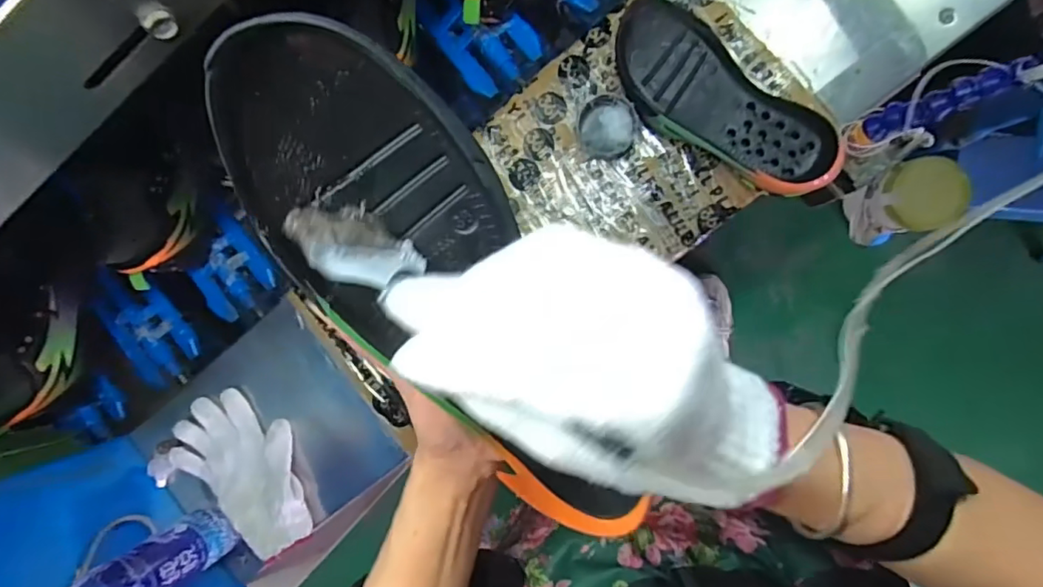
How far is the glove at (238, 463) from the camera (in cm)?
63.6
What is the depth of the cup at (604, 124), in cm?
56.3
